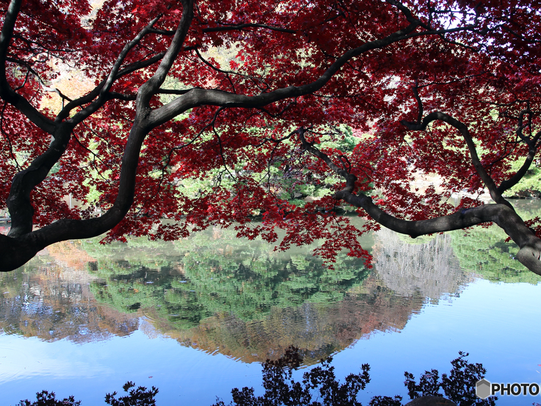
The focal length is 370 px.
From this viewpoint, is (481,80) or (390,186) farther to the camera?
(390,186)

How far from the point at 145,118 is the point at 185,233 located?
172 inches

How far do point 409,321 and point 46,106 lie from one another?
20683mm

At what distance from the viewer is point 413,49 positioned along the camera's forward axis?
3866 millimetres

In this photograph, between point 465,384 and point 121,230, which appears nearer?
point 465,384

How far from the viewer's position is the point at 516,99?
174 inches

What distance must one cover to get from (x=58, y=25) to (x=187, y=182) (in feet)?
29.2

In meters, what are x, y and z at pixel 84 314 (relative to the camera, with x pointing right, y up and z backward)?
(-2.99, -1.78, -5.93)

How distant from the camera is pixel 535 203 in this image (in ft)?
52.1

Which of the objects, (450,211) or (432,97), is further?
(450,211)

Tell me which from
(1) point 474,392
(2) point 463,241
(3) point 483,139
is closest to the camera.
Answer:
(1) point 474,392

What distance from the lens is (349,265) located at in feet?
28.3

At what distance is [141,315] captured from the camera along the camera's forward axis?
19.4 ft

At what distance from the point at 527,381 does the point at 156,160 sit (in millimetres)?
5315

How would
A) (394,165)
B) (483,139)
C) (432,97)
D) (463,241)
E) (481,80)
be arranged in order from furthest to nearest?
(463,241), (394,165), (483,139), (432,97), (481,80)

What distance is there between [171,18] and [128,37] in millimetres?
878

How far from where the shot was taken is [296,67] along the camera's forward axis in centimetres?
422

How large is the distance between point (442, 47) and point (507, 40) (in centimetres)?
61

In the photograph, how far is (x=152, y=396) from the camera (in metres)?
3.60

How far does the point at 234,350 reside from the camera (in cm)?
482

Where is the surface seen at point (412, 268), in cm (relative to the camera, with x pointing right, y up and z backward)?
(331, -154, -852)

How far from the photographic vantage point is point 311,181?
40.3ft

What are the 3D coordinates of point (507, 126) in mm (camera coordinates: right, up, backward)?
(3708, 1194, -5671)
